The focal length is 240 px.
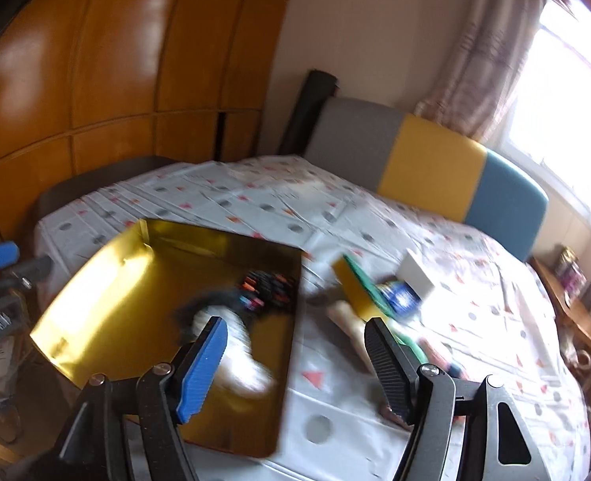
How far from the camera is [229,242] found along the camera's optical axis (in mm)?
359

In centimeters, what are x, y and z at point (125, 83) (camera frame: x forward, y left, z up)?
(61.2, 64.4, 61.7)

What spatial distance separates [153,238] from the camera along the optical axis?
366mm

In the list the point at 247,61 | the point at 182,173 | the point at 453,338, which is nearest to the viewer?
the point at 453,338

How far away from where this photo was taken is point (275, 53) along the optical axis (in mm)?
1207

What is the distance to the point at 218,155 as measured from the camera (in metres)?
1.260

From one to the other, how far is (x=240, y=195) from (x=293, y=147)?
694 mm

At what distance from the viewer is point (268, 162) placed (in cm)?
89.8

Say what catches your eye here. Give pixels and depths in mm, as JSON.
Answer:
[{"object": "gold tin tray", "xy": [111, 296], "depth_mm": 258}, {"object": "black hairy tuft", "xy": [218, 300], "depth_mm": 258}, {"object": "white fluffy wad", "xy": [244, 359], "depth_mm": 188}, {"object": "yellow-green sponge", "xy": [356, 292], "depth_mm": 296}, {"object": "white box", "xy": [416, 276], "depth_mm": 377}, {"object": "blue packet", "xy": [402, 298], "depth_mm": 343}]

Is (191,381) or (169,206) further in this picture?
(169,206)

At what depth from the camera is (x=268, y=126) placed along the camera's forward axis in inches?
57.35

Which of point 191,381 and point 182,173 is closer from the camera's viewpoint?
point 191,381

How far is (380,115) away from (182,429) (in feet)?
3.735

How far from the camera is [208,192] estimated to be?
22.78 inches

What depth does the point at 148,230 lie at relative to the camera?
357 millimetres

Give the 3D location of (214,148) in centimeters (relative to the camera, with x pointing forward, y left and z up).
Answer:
(122.4, 44.4, 51.1)

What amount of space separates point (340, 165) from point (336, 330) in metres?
0.854

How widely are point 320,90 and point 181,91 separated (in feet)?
2.217
